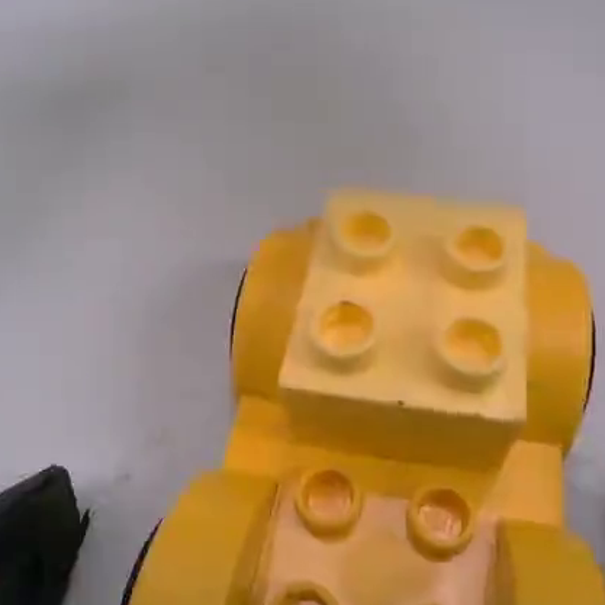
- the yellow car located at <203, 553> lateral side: Left
